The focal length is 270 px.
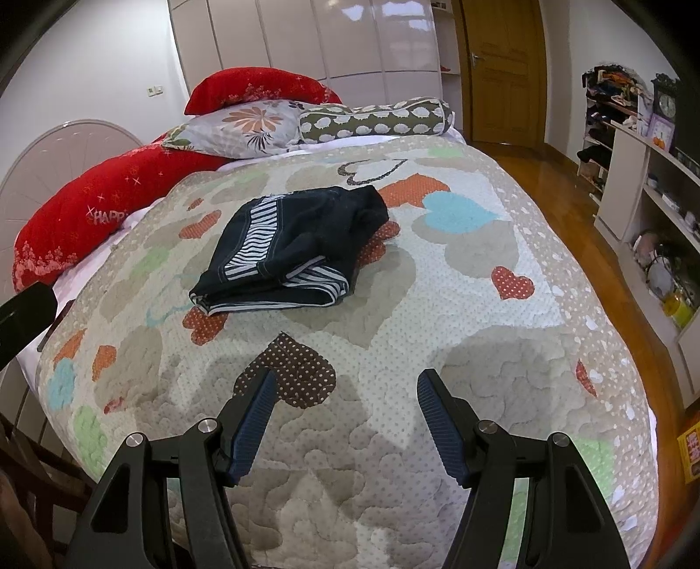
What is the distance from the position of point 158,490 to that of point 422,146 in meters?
0.632

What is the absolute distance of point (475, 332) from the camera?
0.612 ft

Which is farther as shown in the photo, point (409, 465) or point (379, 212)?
point (379, 212)

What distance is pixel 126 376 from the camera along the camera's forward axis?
20.6 centimetres

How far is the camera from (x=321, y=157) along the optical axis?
1.784 ft

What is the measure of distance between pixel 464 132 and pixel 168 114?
2720 millimetres

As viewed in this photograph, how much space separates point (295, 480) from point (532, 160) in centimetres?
290.2

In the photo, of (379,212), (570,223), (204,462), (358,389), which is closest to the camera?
(204,462)

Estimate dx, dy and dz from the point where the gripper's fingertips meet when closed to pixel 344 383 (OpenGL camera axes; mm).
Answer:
(-2, -19, -48)

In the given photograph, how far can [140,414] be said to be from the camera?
0.175 meters

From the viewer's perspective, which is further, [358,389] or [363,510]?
[358,389]

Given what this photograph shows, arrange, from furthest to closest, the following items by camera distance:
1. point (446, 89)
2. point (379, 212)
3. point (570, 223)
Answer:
1. point (446, 89)
2. point (570, 223)
3. point (379, 212)

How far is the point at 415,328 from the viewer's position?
200 millimetres

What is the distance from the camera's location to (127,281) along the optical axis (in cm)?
34.4

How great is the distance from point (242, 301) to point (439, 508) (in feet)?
0.739

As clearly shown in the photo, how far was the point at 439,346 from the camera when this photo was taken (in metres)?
0.185

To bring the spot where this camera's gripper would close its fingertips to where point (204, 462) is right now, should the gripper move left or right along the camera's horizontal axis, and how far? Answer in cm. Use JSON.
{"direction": "left", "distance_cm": 4.0}

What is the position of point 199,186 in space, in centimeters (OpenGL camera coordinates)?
(-38.0, 29.8, -57.7)

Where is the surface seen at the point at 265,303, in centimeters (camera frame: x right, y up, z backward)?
(-7.2, -0.1, -23.4)

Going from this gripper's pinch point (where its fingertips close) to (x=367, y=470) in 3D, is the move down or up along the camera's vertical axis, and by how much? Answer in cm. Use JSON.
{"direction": "down", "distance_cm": 6.1}

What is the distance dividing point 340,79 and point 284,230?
2.032 m

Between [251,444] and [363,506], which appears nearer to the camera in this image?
[251,444]

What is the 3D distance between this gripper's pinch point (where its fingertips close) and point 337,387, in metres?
0.052

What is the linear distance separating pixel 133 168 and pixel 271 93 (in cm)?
52.2

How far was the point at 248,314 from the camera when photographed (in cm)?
24.0

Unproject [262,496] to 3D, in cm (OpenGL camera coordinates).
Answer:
(-5.1, -12.0, -12.7)

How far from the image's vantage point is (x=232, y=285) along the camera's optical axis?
0.723 feet
